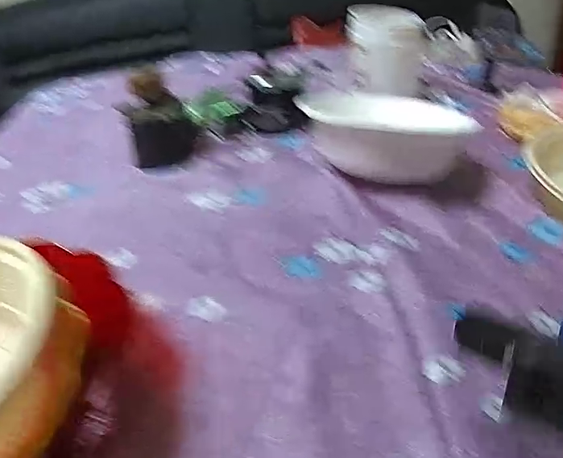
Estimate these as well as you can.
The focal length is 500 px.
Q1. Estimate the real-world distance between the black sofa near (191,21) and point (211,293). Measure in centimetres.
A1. about 133.4 cm

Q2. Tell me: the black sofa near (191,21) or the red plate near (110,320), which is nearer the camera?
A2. the red plate

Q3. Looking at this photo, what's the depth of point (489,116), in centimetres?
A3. about 56.5 cm

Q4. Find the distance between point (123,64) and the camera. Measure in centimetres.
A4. about 145.8 cm

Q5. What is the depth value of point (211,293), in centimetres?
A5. about 31.6 cm

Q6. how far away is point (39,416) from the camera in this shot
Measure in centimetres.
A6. about 15.5 cm

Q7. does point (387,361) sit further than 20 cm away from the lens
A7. yep

